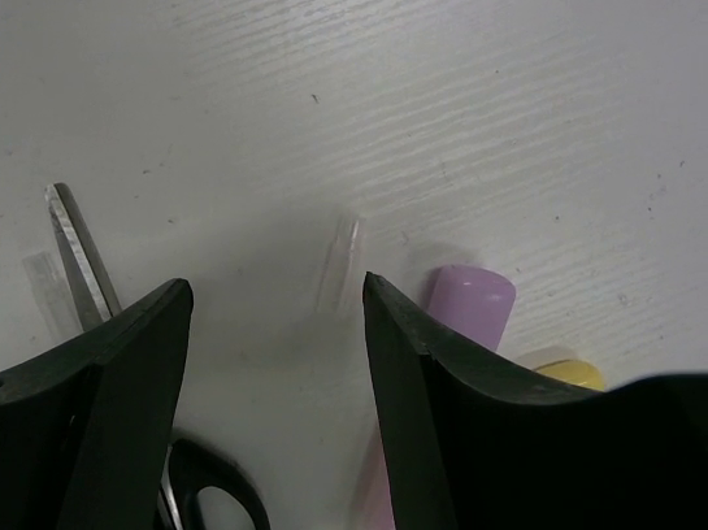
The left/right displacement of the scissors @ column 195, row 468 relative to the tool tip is 2.9 cm to the left.
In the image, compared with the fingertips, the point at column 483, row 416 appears lower.
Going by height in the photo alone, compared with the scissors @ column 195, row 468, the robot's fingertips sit higher.
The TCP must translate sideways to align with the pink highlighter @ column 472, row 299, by 5.8 cm to the right.
